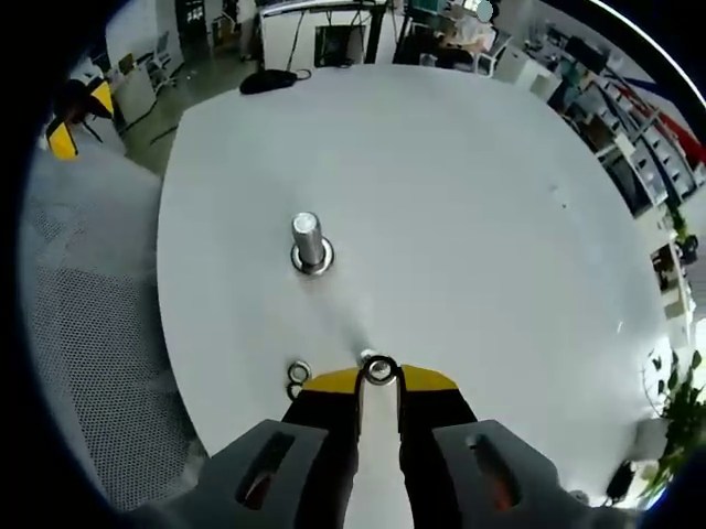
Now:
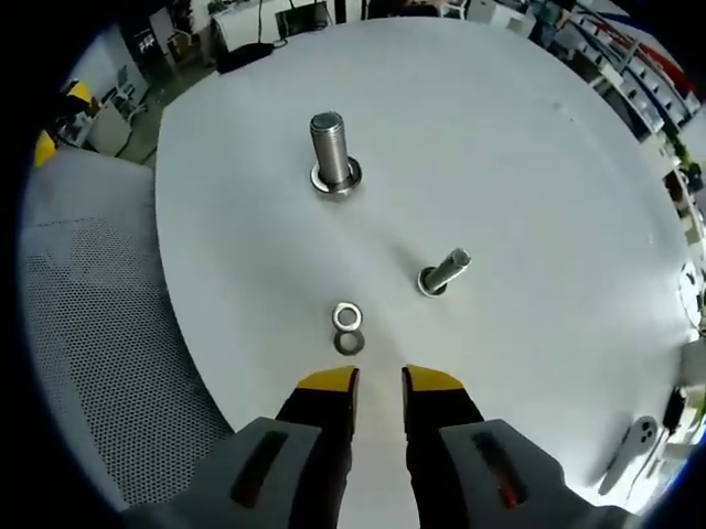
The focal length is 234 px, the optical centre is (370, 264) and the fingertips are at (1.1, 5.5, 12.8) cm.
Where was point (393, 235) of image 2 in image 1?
[350, 319]
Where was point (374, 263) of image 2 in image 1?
[329, 338]
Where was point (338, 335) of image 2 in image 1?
[290, 385]
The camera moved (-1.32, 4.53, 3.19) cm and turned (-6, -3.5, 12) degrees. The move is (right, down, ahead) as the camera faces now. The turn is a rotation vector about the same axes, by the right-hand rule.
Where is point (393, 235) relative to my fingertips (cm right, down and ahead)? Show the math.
Same point in image 1: (350, 319)
Lens distortion: small
With the camera's turn undone = (350, 319) rotated by (6, 3.5, -12) degrees = (374, 295)
Disparity in y = 295 − 235 = 60 px
Pixels from centre = 295 − 264 = 31 px
Depth = (focal length × move down − pixels from centre × move ahead) / disparity = (234 × 4.53 − 31 × 3.19) / 60 = (1060.02 − 98.89) / 60 = 961.13 / 60 = 16.0 cm
Right of the camera = (x − centre x) × depth / focal length = (393 − 370) × 16.0 / 234 = 1.6 cm
Down from the camera = (y − centre y) × depth / focal length = (235 − 264) × 16.0 / 234 = -2.0 cm
From the fingertips = (right, down, depth) − fingertips = (1.6, -2.0, 16.0) − (1.1, 5.5, 12.8) = (0.5, -7.5, 3.2) cm
Between the fingers? no
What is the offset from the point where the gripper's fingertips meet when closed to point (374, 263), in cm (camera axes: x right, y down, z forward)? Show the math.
Same point in image 1: (329, 338)
Lens distortion: small
With the camera's turn undone = (329, 338) rotated by (6, 3.5, -12) degrees = (358, 317)
Disparity in y = 317 − 263 = 54 px
Pixels from centre = 317 − 264 = 53 px
Depth = (focal length × move down − pixels from centre × move ahead) / disparity = (234 × 4.53 − 53 × 3.19) / 54 = (1060.02 − 169.07) / 54 = 890.95 / 54 = 16.5 cm
Right of the camera = (x − centre x) × depth / focal length = (374 − 370) × 16.5 / 234 = 0.3 cm
Down from the camera = (y − centre y) × depth / focal length = (263 − 264) × 16.5 / 234 = -0.1 cm
From the fingertips = (right, down, depth) − fingertips = (0.3, -0.1, 16.5) − (1.1, 5.5, 12.8) = (-0.8, -5.6, 3.7) cm
Between the fingers? no
